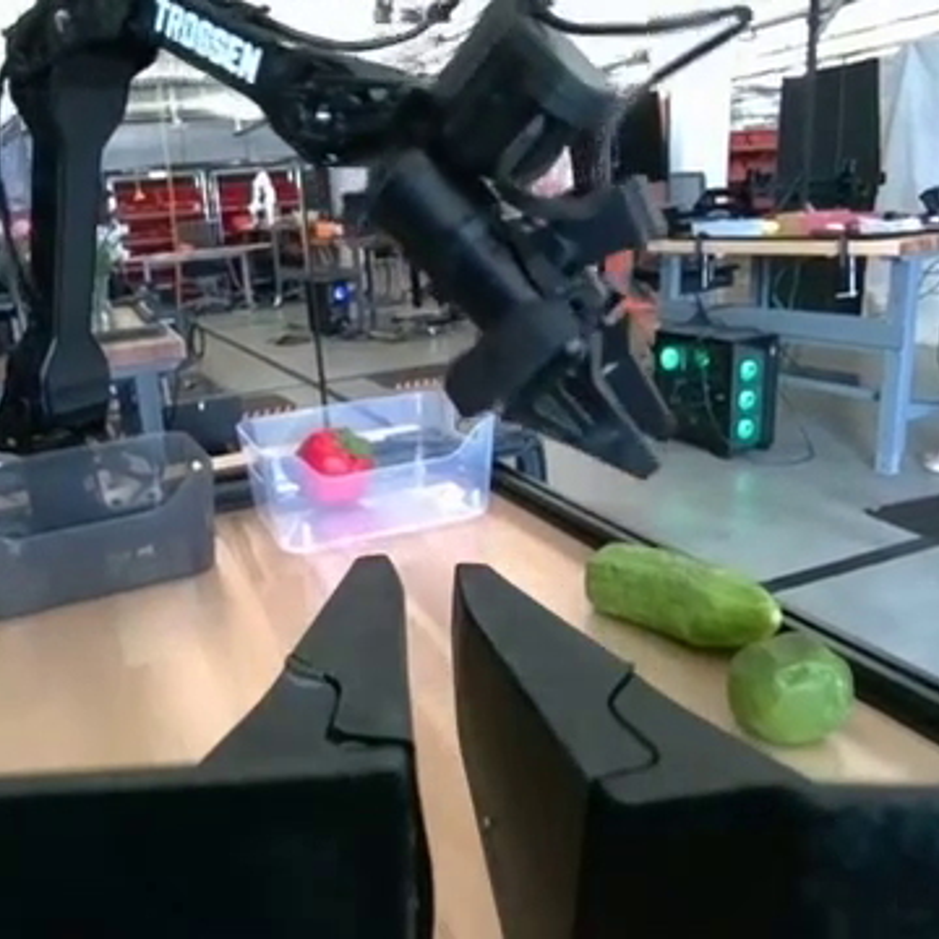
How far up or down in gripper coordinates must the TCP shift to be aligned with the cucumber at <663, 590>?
down: 7.0 inches
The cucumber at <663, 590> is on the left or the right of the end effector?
right
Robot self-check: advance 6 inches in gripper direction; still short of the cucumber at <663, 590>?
yes
